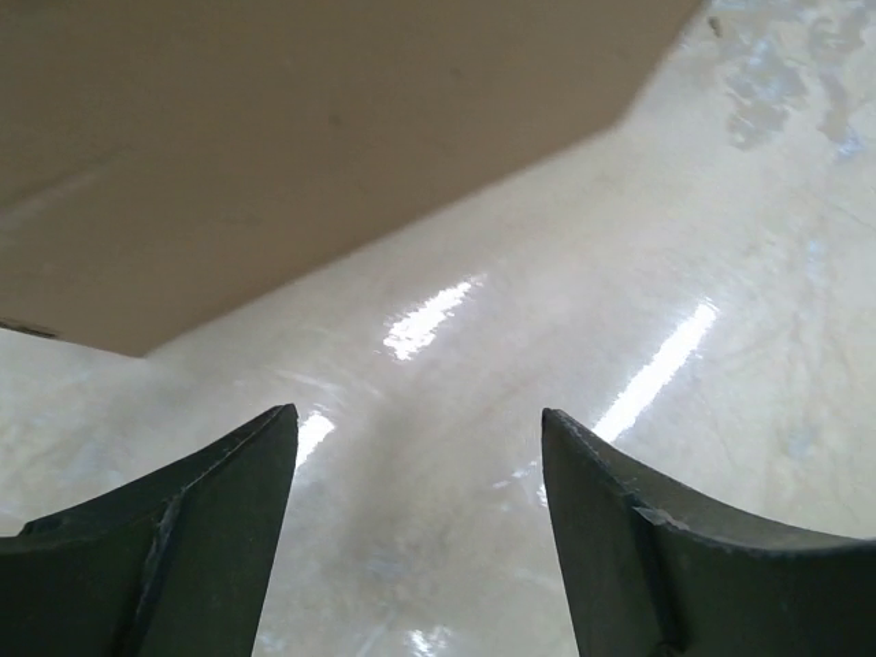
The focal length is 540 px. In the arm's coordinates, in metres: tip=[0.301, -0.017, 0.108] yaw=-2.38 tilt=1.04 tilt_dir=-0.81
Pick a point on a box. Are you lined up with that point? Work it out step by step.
Box: at (274, 137)
Going straight down, the gripper lands at: (424, 428)
Error right in the picture: about -0.039 m
Error up in the picture: about 0.075 m
Picture right, in the arm's axes = (cos(yaw), sin(yaw)) = (cos(-2.38), sin(-2.38)) = (-0.724, -0.690)
Picture up, in the arm's axes = (-sin(yaw), cos(yaw)) = (0.690, -0.724)
Move = error right * picture right + error up * picture up = -0.039 * (-0.724, -0.690) + 0.075 * (0.690, -0.724) = (0.080, -0.027) m
Target = tip + move = (0.301, -0.017) + (0.080, -0.027) = (0.381, -0.044) m
Distance to move = sqrt(0.080^2 + (-0.027)^2) = 0.084 m
Lined up (within 0.02 m)? 0.084 >= 0.02, so no
